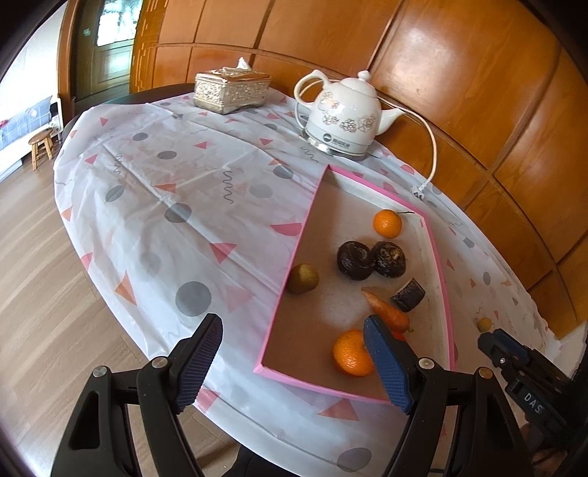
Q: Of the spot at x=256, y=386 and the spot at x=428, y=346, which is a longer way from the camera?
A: spot at x=428, y=346
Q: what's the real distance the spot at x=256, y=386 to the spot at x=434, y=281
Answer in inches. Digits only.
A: 9.5
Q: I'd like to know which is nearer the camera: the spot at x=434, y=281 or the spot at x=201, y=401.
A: spot at x=201, y=401
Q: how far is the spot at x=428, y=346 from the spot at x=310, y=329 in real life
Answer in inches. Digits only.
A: 5.6
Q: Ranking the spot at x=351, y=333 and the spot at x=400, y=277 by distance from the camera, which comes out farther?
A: spot at x=400, y=277
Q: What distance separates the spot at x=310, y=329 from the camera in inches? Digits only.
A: 7.2
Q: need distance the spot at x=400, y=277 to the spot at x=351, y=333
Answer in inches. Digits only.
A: 5.3
